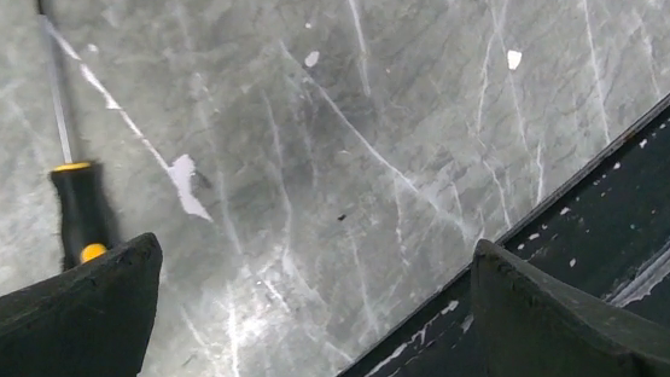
Prompt: Do I correct left or right to get aligned with the yellow-and-black screwdriver?
(A) right
(B) left
Response: (B) left

Prompt: What advance is still needed to bring the fingertips level with the yellow-and-black screwdriver?
(A) 5.7cm
(B) 3.5cm
Response: (A) 5.7cm

